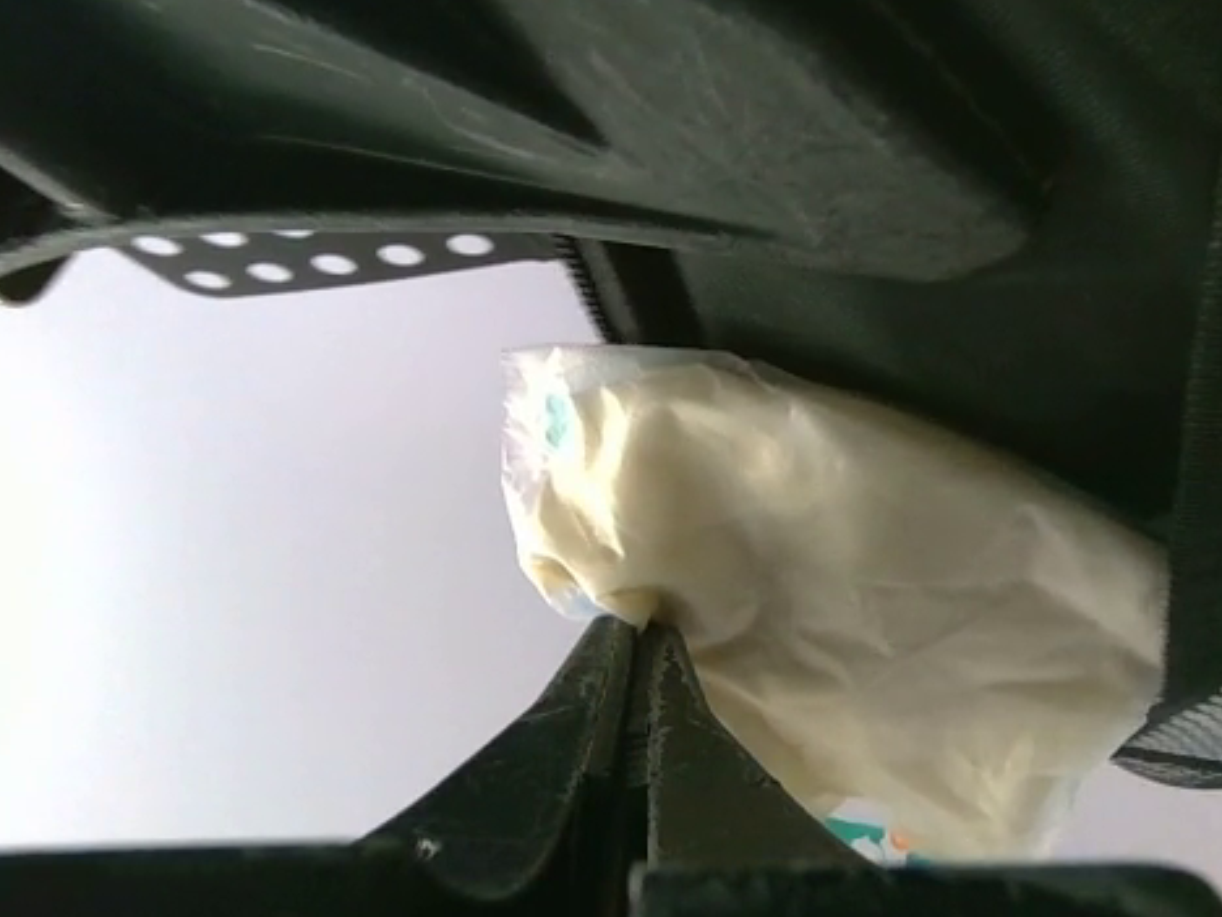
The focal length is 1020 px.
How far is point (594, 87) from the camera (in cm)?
7.5
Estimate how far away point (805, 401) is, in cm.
12.1
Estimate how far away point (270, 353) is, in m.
0.594
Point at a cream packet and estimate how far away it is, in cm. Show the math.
Location: (862, 594)
Edges: (503, 461), (1132, 731)
Apparent size = sqrt((1132 - 503)^2 + (731 - 461)^2) = 685 px
True size: about 9.4 cm
Distance from the camera = focal length * true size / apparent size = 1020 * 9.4 / 685 = 14.0 cm
